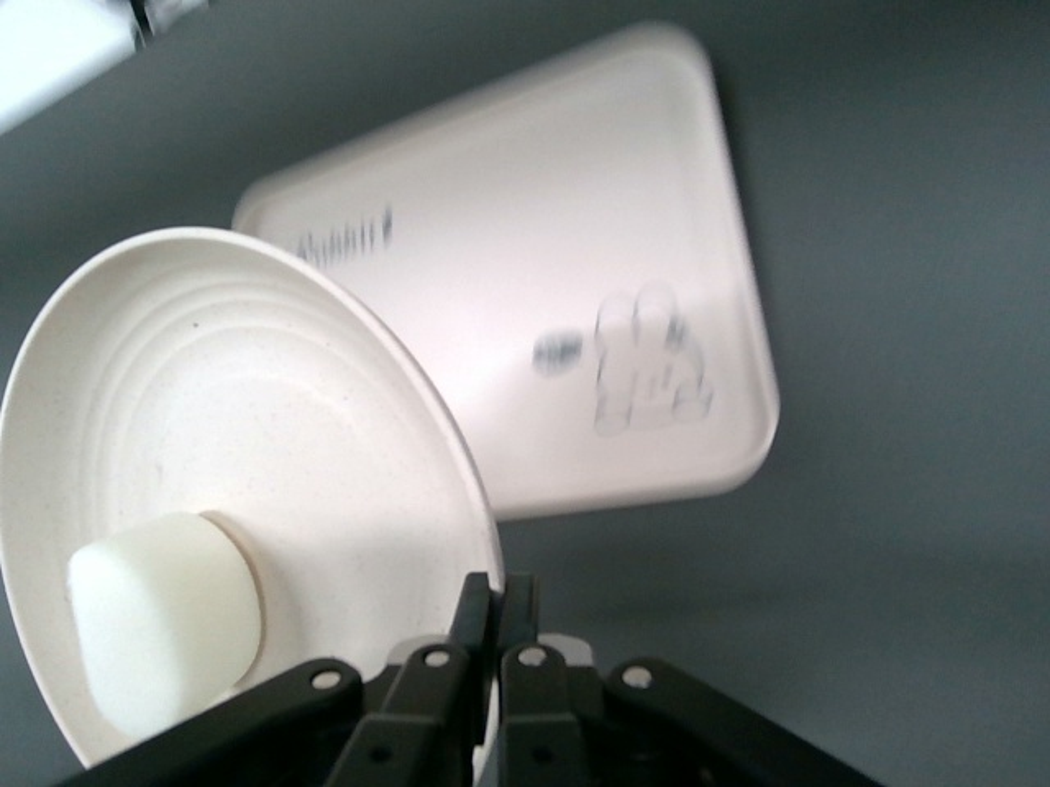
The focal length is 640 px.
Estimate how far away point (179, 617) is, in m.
0.176
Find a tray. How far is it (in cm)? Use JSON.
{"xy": [542, 297], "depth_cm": 33.9}
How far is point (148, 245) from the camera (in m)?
0.171
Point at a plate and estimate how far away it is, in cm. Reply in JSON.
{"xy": [345, 443], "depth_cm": 17.5}
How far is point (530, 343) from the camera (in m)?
0.342
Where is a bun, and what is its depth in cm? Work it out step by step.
Location: (164, 618)
Edge pixels: (81, 655), (254, 586)
Apparent size = √((254 − 81)² + (655 − 586)²) = 186 px
Physical size ≈ 5.1 cm
Depth = focal length × physical size / apparent size = 640 × 5.1 / 186 = 17.5 cm
